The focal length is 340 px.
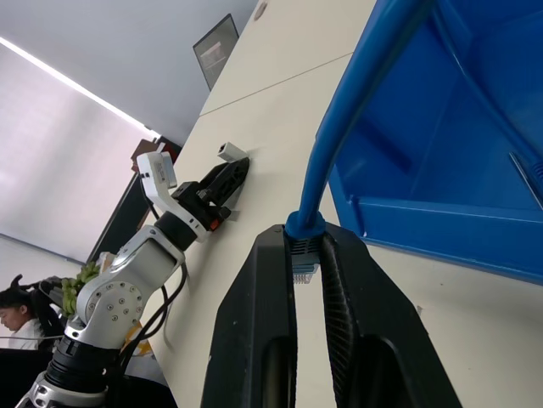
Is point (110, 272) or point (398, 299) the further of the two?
point (110, 272)

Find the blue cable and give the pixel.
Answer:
[357,111]

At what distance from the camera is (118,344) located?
13.01 inches

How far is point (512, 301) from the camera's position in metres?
0.147

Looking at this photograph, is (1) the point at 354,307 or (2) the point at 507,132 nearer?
(1) the point at 354,307

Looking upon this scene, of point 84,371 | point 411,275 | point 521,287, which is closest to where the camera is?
point 521,287

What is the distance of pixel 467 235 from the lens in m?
0.142

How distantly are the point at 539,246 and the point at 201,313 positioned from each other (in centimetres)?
30.3

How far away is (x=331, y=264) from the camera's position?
3.11 inches

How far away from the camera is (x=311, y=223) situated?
0.088 metres

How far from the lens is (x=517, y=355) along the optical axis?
0.449 ft

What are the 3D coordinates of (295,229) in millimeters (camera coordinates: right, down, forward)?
(8, 7, 90)

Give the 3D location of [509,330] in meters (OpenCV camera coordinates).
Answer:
(0.105, 0.055, 0.143)

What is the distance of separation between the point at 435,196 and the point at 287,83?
0.316 m

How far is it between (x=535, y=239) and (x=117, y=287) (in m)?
0.330

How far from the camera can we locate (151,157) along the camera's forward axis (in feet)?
1.139

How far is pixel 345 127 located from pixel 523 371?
13.8 centimetres

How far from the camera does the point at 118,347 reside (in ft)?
1.088
